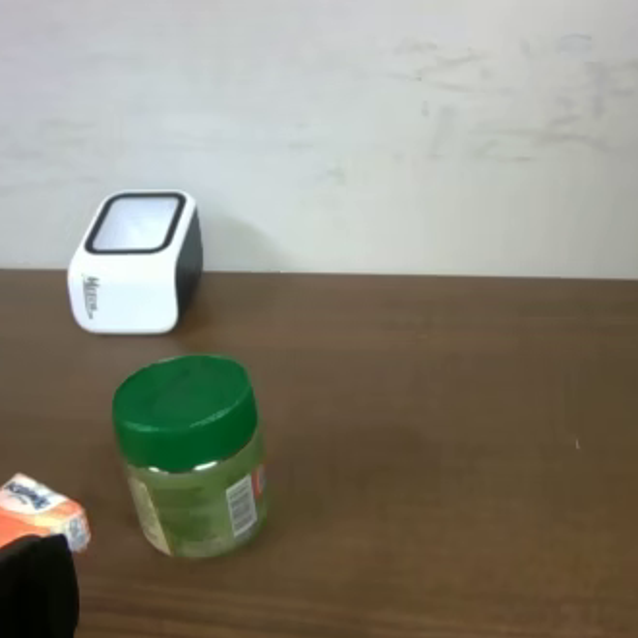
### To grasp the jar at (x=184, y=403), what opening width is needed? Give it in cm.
My estimate is 6.3 cm.

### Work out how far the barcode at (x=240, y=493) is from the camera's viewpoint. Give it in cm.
30.4 cm or so.

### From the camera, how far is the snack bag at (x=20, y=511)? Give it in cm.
About 30.4 cm from the camera.

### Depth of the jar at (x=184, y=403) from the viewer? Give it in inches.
Somewhere near 11.4 in.

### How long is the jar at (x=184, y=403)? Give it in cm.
Looks like 9.9 cm.

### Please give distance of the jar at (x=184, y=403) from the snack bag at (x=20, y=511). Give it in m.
Estimated: 0.102 m.

